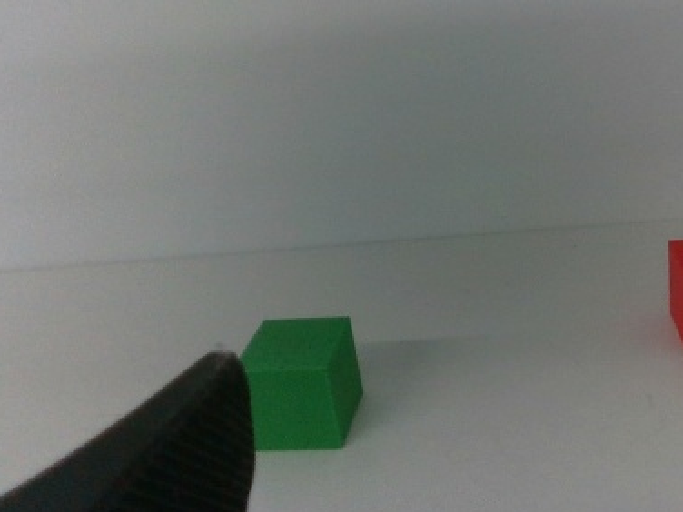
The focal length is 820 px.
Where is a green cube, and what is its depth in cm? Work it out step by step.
Position in the image: (300, 360)
Edges: (299, 320), (306, 449)
Apparent size = √((306 − 299)² + (449 − 320)²) = 129 px
True size ≈ 6.7 cm
Distance from the camera = focal length × true size ÷ apparent size = 820 × 6.7 ÷ 129 = 42.6 cm
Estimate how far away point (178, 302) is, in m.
0.601
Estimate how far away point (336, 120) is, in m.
0.619
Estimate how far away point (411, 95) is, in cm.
60.8
